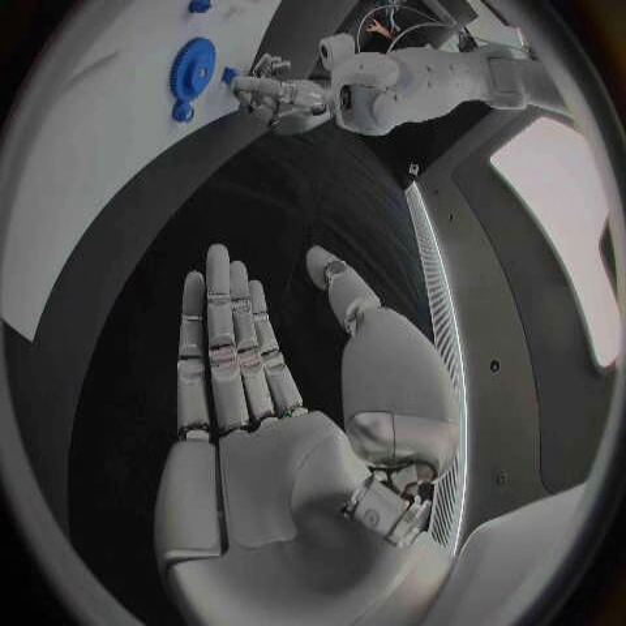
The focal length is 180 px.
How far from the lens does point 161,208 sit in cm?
19.3

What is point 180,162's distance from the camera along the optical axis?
0.601 feet

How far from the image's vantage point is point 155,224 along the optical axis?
0.200 metres

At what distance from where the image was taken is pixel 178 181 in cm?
20.4

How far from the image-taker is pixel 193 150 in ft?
0.647
